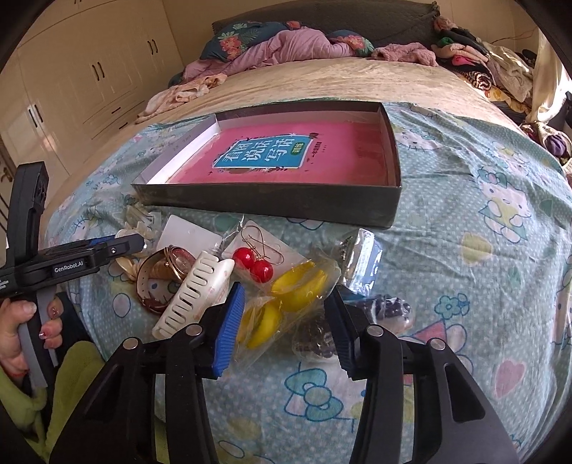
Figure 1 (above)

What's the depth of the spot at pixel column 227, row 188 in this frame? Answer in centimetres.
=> Looks like 17.9 centimetres.
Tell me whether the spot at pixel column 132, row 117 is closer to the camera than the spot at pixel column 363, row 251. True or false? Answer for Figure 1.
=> false
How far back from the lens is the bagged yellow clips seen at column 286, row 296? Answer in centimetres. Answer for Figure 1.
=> It's about 12.3 centimetres away.
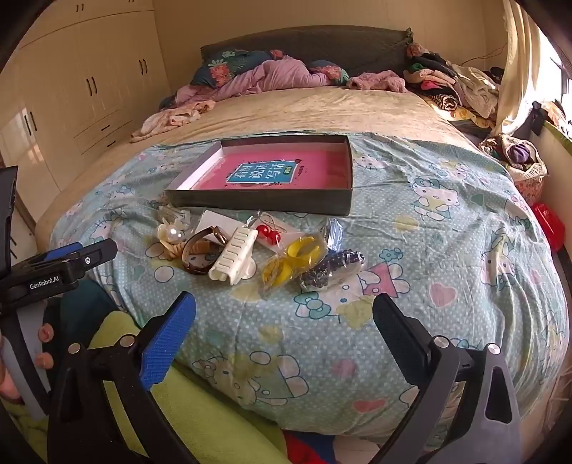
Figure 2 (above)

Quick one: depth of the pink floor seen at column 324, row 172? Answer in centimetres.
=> That's 37.3 centimetres.
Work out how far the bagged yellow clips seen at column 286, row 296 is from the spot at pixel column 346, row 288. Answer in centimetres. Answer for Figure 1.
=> About 3.5 centimetres, straight-line.
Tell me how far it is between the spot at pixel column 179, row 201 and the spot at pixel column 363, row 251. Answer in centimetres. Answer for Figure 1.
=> Somewhere around 18.9 centimetres.
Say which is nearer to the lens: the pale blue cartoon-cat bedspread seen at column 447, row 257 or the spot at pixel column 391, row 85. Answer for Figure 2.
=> The pale blue cartoon-cat bedspread seen at column 447, row 257 is nearer the lens.
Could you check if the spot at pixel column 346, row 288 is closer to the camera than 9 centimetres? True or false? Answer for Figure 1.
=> false
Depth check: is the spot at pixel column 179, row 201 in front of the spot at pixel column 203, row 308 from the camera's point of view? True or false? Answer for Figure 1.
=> false
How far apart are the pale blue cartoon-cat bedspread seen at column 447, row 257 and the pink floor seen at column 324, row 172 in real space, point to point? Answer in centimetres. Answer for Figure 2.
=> Looks like 24.6 centimetres.
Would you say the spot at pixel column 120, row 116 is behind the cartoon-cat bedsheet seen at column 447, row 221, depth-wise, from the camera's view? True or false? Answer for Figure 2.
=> true
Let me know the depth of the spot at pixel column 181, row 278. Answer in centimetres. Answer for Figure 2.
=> It's 25.2 centimetres away.
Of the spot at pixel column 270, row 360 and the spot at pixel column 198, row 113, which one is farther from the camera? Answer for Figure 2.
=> It's the spot at pixel column 198, row 113.
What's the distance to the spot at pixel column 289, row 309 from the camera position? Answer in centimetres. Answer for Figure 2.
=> 21.4 centimetres from the camera.
